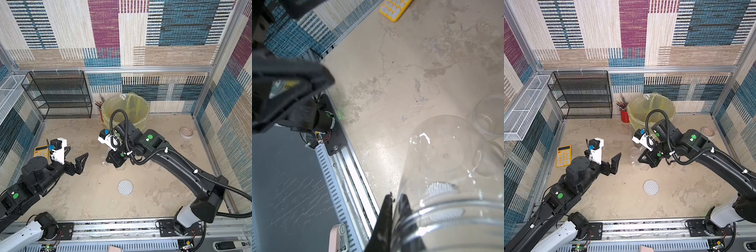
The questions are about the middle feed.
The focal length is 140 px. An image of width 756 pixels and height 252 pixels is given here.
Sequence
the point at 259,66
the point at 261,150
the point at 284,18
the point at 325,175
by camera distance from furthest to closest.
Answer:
the point at 261,150, the point at 284,18, the point at 325,175, the point at 259,66

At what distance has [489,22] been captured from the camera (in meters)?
0.33

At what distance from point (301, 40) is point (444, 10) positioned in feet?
1.70

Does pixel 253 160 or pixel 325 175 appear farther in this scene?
pixel 253 160

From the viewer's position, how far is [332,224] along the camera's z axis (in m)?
0.43

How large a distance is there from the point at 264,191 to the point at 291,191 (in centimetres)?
13.7

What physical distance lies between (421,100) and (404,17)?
269 millimetres

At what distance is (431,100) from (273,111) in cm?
33.4

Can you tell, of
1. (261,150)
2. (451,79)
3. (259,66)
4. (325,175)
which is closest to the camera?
(259,66)

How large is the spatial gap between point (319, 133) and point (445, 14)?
0.51 metres

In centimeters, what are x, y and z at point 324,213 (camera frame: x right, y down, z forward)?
(-15.5, 24.4, 44.9)

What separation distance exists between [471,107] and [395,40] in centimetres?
29.6

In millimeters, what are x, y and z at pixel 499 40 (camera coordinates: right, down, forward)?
(298, -194, 309)

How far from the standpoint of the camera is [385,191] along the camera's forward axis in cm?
37.7

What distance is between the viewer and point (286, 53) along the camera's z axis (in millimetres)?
596

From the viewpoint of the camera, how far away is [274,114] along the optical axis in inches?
4.57

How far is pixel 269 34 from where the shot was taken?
1.729 feet

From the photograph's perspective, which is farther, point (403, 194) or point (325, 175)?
point (325, 175)

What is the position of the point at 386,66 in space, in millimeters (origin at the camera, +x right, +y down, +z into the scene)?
(28, -172, 442)

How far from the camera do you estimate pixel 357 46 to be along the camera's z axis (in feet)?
1.67

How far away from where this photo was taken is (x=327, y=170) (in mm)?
472

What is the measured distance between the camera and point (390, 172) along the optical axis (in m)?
0.38

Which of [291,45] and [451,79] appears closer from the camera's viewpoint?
[451,79]
